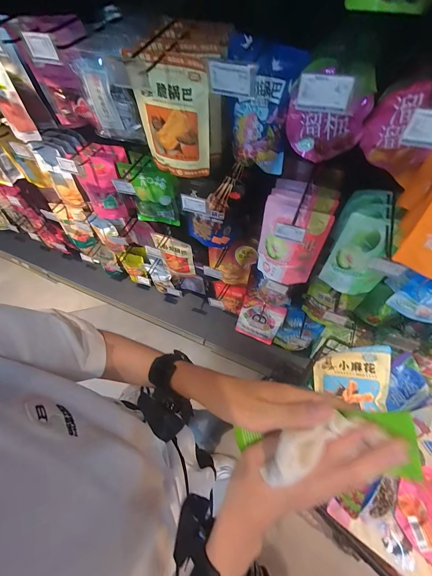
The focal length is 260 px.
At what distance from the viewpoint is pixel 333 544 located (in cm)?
115.2

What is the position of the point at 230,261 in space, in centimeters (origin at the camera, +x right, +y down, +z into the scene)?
(6.4, -11.3, 112.9)

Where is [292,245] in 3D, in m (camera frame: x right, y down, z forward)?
(0.213, -0.118, 0.722)

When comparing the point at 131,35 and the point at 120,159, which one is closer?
the point at 131,35

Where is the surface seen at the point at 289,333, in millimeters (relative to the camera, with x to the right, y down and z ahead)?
(338, 211, 1203)

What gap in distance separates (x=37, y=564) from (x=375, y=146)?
2.424 feet

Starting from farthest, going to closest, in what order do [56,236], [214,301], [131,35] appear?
[56,236]
[214,301]
[131,35]

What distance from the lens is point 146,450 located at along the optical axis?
1.252 feet

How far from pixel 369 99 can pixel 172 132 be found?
1.358 feet

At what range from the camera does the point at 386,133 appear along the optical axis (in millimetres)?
502

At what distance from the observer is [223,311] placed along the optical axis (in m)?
1.53

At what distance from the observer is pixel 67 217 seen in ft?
4.08

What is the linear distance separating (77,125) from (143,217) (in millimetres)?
341

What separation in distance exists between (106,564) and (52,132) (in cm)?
112.7

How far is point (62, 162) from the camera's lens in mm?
775

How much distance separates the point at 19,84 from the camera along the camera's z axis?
0.78m

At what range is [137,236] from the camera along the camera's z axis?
3.983 ft

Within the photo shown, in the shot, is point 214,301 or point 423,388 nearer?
point 423,388

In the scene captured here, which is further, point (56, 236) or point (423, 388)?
point (56, 236)

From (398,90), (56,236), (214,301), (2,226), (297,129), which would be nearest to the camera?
(398,90)

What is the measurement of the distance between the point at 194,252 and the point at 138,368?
1.06 meters

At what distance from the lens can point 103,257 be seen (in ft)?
5.13

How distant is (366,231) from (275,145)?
30.9 cm
